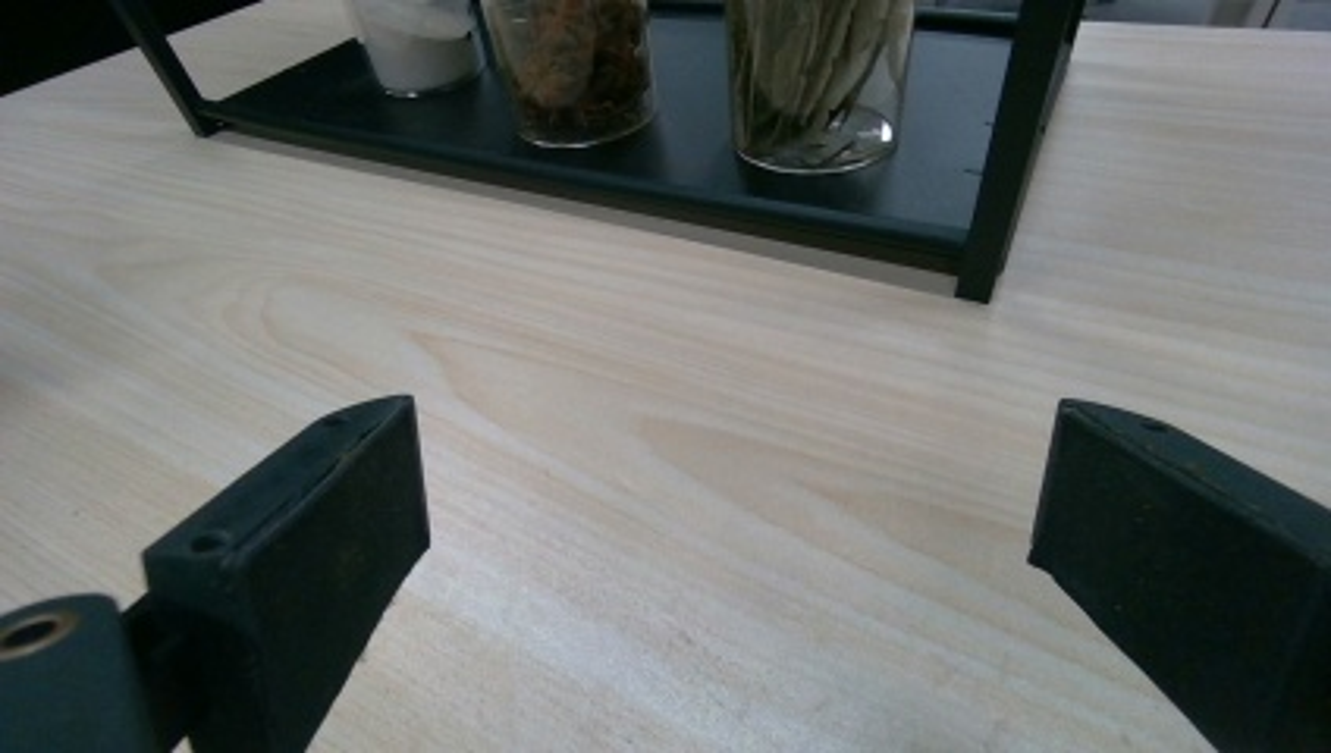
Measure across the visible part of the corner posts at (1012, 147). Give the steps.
Physical size: about 1.2 cm
Endpoints: (990, 141), (1038, 154)
Size in pixels = sqrt((1038 - 990)^2 + (154 - 141)^2) = 50 px
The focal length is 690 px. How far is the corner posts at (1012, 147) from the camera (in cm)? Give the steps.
Depth = focal length * physical size / size in pixels = 690 * 1.2 / 50 = 16.6 cm
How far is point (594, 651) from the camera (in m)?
0.139
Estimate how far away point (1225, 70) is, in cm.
29.6
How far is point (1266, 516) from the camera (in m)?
0.063
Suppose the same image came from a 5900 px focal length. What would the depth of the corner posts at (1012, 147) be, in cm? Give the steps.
Depth = focal length * physical size / size in pixels = 5900 * 1.2 / 50 = 141.6 cm
